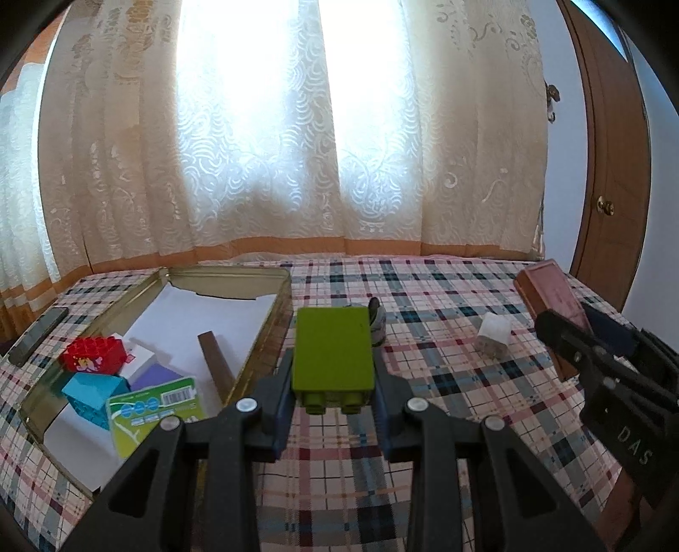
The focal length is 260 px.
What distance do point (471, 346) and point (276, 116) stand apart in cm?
42.4

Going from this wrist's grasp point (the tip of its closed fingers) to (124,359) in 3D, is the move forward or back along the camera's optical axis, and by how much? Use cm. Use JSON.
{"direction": "forward", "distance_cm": 4.0}

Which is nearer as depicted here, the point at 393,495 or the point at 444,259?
the point at 393,495

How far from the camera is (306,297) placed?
0.344 metres

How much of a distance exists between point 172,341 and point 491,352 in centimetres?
34.0

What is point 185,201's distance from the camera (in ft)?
1.244

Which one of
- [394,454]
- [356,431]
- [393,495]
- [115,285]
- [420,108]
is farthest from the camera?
[115,285]

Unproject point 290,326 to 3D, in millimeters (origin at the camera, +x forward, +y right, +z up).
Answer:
(285, -46, -40)

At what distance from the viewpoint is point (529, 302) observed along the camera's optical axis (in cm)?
12.2

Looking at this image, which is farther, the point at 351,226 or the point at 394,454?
the point at 351,226

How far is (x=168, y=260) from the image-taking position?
1.423ft

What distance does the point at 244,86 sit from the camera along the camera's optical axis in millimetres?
313

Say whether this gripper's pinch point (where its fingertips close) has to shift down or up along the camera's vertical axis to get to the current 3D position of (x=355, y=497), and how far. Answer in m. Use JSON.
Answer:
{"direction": "down", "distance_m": 0.092}

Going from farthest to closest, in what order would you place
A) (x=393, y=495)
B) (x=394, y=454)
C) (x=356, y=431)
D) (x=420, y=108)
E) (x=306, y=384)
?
(x=420, y=108) → (x=356, y=431) → (x=393, y=495) → (x=306, y=384) → (x=394, y=454)

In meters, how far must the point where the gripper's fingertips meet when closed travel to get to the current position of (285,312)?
0.144

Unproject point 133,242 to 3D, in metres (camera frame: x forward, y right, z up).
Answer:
(0.411, -0.405, 0.098)

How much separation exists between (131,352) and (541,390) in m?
0.392

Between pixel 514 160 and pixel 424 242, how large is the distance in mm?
266

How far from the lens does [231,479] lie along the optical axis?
0.154ft

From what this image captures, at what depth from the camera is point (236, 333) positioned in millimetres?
260

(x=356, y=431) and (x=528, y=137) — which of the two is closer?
(x=356, y=431)

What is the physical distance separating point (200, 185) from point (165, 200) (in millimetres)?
79

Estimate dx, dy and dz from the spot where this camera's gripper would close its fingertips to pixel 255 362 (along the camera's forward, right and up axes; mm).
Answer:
(44, -54, -16)

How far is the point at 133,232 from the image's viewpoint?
1.306 ft

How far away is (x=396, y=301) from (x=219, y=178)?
0.347 metres

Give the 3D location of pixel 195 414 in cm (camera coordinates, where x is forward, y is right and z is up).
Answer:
(12.9, -8.3, -7.5)

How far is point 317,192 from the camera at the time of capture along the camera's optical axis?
0.402 metres
